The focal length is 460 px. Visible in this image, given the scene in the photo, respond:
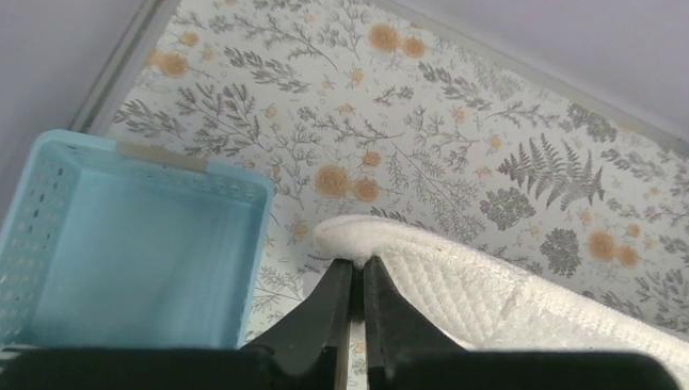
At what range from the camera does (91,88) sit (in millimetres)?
509

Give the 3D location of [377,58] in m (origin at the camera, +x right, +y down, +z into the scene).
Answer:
(0.042, -0.173, 0.583)

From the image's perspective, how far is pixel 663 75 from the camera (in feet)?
1.801

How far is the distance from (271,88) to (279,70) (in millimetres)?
26

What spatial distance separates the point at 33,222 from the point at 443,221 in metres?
0.415

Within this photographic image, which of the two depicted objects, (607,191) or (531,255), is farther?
(607,191)

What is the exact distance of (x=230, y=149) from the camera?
0.521 meters

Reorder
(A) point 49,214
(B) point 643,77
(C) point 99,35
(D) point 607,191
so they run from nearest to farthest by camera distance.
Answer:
(A) point 49,214 → (C) point 99,35 → (B) point 643,77 → (D) point 607,191

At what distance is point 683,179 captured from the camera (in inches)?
25.01

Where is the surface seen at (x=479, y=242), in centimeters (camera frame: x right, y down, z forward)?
(16.5, 5.8, 55.3)

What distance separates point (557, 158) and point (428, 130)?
0.607 ft

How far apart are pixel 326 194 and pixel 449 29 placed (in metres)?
0.284

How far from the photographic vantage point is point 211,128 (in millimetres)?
522

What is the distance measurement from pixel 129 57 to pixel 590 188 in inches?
23.42

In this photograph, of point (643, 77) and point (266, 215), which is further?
point (643, 77)

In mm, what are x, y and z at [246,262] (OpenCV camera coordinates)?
(-103, 72, 490)

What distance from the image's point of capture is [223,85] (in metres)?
0.537

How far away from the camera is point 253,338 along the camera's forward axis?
0.479 m

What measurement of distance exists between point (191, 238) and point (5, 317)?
167 mm

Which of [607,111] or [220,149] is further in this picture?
[607,111]

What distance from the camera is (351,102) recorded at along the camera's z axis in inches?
22.15

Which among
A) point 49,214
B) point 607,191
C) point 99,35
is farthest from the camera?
point 607,191

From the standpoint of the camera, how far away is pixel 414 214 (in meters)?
0.545
